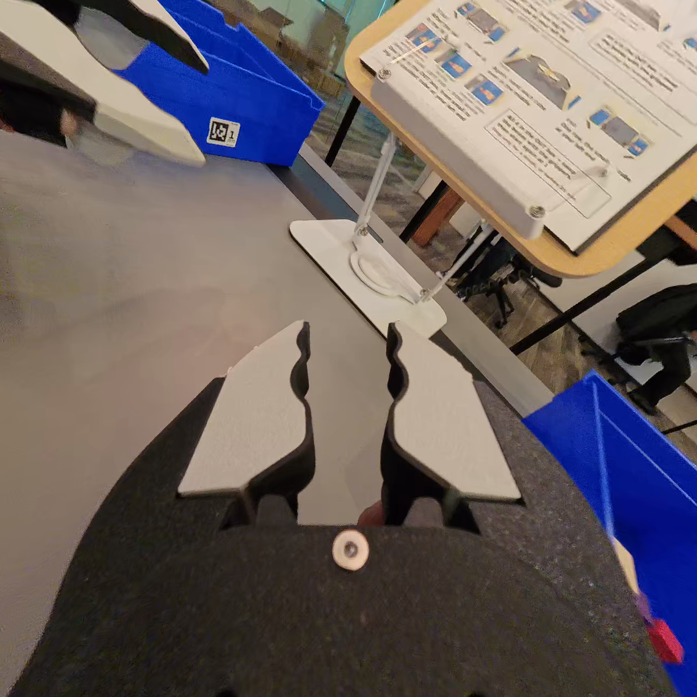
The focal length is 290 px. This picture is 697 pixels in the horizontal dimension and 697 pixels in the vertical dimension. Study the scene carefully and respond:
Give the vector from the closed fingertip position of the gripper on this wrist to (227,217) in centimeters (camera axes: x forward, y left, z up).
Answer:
(18.0, 13.4, 13.4)

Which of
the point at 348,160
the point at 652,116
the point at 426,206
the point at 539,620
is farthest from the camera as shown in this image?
the point at 348,160

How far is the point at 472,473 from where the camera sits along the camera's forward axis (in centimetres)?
6.5

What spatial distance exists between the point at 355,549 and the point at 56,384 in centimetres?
19.3

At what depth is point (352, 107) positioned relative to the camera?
5.078 ft

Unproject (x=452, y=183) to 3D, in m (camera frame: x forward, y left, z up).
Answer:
(0.278, -0.099, 0.157)

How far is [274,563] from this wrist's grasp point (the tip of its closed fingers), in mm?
107

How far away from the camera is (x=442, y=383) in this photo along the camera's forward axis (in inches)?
3.59

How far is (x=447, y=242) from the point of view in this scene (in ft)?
10.69

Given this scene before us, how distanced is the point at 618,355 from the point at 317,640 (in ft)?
14.88

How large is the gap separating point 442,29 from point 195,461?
0.44m

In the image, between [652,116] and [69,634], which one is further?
[652,116]

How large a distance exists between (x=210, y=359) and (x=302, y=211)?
0.29 meters

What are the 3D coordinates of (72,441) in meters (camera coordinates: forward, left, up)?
(0.148, 0.140, -0.047)

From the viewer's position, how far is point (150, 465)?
0.07m

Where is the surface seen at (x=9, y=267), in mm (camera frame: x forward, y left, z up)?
(182, 210, 50)

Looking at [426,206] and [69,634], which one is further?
[426,206]

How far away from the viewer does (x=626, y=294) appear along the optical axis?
339.1 cm

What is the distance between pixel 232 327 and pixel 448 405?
20.3cm

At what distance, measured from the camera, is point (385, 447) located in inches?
3.08

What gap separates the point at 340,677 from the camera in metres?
0.04

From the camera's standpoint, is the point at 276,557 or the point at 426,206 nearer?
the point at 276,557

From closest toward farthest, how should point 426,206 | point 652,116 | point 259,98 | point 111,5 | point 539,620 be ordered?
point 539,620 < point 111,5 < point 652,116 < point 259,98 < point 426,206

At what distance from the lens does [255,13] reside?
3.41 metres

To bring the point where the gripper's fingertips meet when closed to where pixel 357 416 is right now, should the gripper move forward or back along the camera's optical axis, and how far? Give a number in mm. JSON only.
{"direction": "forward", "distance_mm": 108}

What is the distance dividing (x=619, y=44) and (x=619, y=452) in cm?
41.6

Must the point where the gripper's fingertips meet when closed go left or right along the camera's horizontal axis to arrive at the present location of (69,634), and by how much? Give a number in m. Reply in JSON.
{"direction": "left", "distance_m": 0.042}
